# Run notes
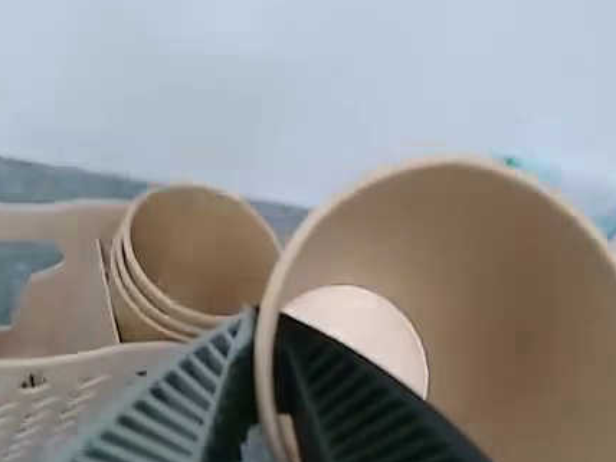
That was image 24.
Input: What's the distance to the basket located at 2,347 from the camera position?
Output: 39.8 centimeters
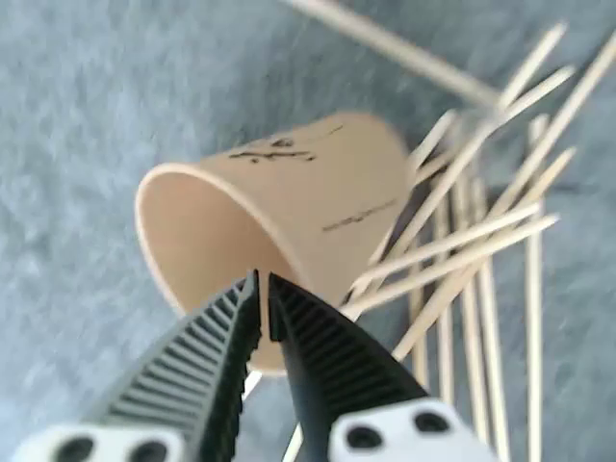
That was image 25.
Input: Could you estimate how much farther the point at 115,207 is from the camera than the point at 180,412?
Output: 13.1 centimeters
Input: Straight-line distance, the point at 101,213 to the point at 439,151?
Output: 16.5 centimeters
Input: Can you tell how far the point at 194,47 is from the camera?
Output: 19.4 centimeters
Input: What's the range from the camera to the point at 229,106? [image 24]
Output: 51.1 centimeters
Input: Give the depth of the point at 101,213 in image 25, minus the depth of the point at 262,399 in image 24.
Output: 9.6 centimeters
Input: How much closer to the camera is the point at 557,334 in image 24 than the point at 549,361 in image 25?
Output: 6.3 centimeters
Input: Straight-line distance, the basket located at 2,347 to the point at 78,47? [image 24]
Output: 20.6 centimeters
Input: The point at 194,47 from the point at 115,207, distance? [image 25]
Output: 8.5 centimeters
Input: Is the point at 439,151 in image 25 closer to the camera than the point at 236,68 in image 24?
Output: Yep
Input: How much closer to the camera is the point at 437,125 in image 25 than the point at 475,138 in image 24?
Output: 36.4 centimeters
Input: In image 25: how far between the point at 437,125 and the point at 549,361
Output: 13.5 centimeters
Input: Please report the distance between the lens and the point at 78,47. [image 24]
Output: 45.7 centimeters
